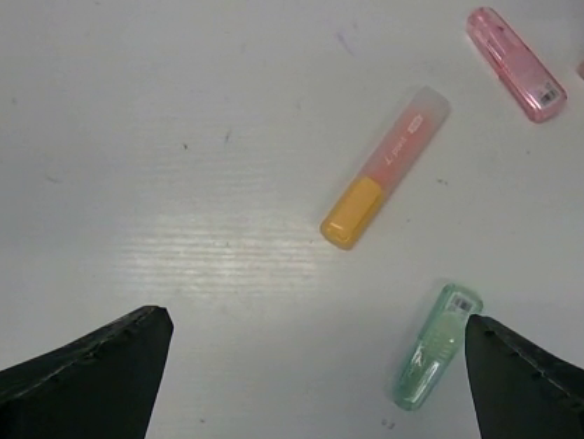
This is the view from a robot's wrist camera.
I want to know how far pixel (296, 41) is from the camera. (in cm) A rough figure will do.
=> 37 cm
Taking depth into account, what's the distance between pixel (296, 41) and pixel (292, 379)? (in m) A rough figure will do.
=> 0.22 m
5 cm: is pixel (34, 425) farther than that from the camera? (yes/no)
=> yes
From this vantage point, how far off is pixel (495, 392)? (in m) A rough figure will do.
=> 0.12 m
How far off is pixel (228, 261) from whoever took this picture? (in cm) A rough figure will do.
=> 36 cm
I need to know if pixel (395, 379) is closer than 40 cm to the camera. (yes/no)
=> yes
